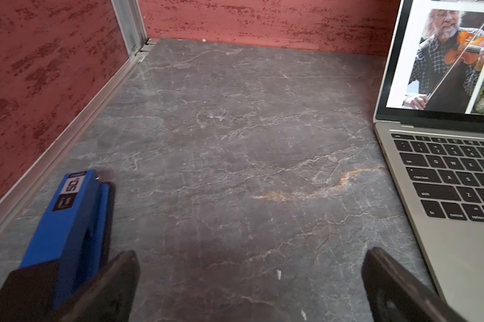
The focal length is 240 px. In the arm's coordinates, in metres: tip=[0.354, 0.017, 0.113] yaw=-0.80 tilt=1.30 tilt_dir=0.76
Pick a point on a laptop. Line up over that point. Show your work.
Laptop: at (482, 112)
Spot straight below the gripper: (245, 319)
Gap right in the image ≈ 0.290 m
Gap up in the image ≈ 0.191 m
Image right, in the arm's axes = (cos(yaw), sin(yaw)) = (cos(-0.80), sin(-0.80)) = (0.697, -0.717)
Image up, in the arm's axes = (-sin(yaw), cos(yaw)) = (0.717, 0.697)
Move = gap right · image right + gap up · image up = 0.290 · (0.697, -0.717) + 0.191 · (0.717, 0.697) = (0.339, -0.075) m
Goal = tip + move = (0.354, 0.017) + (0.339, -0.075) = (0.693, -0.058) m
Distance to move = √(0.339² + (-0.075)²) = 0.347 m
Lined up to begin with (within 0.02 m)? 0.347 ≥ 0.02, so no
